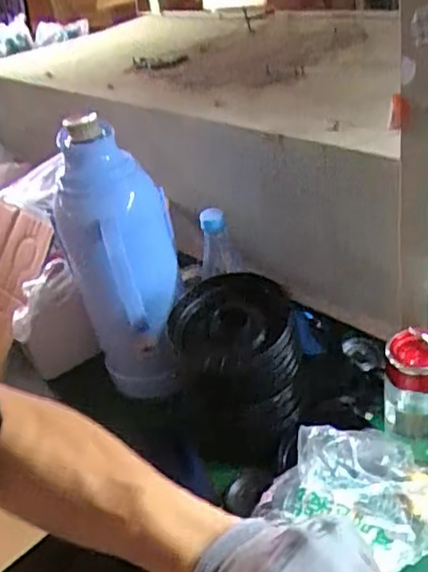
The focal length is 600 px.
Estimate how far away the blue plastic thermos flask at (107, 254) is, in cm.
74.3
